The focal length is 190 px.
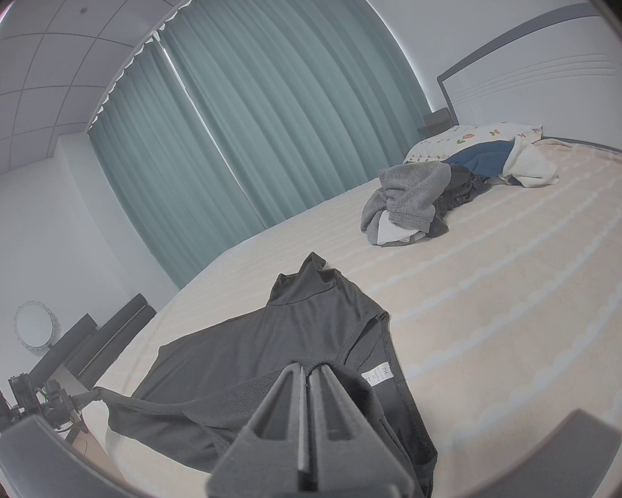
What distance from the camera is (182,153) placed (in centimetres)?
154.7

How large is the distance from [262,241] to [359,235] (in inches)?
27.90

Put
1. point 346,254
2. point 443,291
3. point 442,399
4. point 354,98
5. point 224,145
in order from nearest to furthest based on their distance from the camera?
1. point 442,399
2. point 443,291
3. point 346,254
4. point 354,98
5. point 224,145

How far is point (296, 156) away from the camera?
4.941ft

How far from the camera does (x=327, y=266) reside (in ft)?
1.473

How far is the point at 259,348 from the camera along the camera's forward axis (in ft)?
0.973

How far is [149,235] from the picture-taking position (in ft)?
6.392

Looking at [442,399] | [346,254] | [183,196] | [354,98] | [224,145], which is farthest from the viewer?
[183,196]

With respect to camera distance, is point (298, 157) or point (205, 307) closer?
point (205, 307)

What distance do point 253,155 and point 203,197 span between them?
2.198 ft

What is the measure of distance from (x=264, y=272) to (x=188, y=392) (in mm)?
408

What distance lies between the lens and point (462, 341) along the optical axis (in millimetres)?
161

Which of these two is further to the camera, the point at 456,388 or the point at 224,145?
the point at 224,145

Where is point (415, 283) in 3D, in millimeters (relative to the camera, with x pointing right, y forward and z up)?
(158, 272, -51)

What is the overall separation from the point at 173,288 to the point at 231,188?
1.608 metres

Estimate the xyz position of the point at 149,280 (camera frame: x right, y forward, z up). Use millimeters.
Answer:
(-1986, 1930, -358)

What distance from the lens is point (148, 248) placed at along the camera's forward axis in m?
2.022

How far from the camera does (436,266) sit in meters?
0.277

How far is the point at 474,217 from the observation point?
13.03 inches

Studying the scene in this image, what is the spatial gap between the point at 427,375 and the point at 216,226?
2060mm

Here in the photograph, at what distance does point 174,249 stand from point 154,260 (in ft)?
1.298

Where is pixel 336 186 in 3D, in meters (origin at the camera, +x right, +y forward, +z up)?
(0.212, 1.584, 0.513)

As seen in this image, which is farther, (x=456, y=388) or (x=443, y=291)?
(x=443, y=291)
